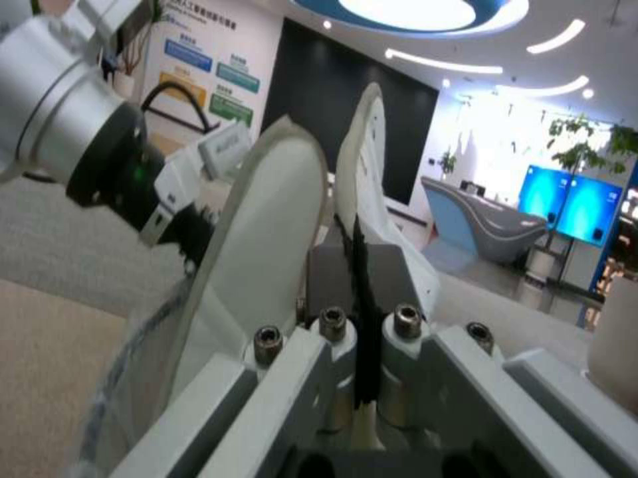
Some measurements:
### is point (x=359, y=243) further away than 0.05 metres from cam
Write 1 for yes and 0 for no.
1

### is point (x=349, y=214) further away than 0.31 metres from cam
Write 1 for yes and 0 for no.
0

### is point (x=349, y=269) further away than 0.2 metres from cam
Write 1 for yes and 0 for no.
0

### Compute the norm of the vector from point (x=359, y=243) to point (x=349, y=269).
roughly 0.4 inches

